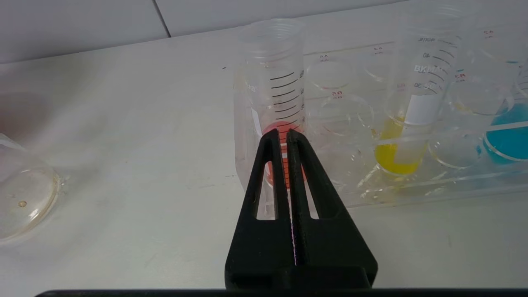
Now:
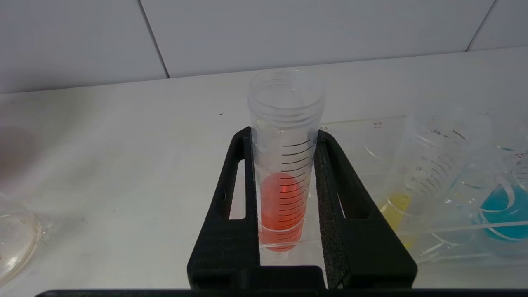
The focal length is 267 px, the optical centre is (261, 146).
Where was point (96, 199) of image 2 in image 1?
[108, 152]
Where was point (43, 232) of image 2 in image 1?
[61, 184]
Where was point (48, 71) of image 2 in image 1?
[50, 36]
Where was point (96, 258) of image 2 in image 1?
[112, 204]
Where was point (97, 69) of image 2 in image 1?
[97, 32]
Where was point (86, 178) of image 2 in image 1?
[97, 135]
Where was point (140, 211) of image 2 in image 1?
[150, 161]
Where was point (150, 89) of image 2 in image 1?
[152, 49]
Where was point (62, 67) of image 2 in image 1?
[63, 31]
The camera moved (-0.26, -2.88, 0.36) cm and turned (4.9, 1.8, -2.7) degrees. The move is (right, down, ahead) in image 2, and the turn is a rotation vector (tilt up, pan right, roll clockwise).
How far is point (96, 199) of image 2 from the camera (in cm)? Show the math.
Same point in image 1: (108, 152)
Lens distortion: small
Without the rotation = (108, 152) rotated by (-4.9, -1.8, 2.7) degrees = (95, 168)
Disparity in y = 168 - 199 = -31 px
Pixels from centre = 168 - 146 = 22 px
Depth = (focal length * move down - pixels from centre * move ahead) / disparity = (267 * (-2.88) - 22 * 0.36) / (-31) = (-768.96 - 7.92) / (-31) = -776.88 / (-31) = 25.1 cm
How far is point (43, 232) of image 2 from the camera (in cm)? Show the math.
Same point in image 1: (61, 184)
Lens distortion: small
Without the rotation = (61, 184) rotated by (-4.9, -1.8, 2.7) degrees = (42, 199)
Disparity in y = 199 - 232 = -33 px
Pixels from centre = 199 - 146 = 53 px
Depth = (focal length * move down - pixels from centre * move ahead) / disparity = (267 * (-2.88) - 53 * 0.36) / (-33) = (-768.96 - 19.08) / (-33) = -788.04 / (-33) = 23.9 cm
